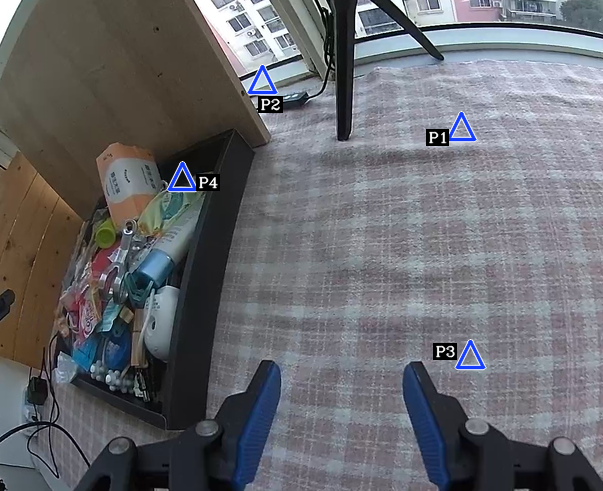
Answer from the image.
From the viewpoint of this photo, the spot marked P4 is forty-one centimetres away.
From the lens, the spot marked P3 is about eighteen centimetres away.
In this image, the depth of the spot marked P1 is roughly twenty-seven centimetres.
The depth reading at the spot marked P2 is forty-five centimetres.
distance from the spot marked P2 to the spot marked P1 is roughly thirty-two centimetres
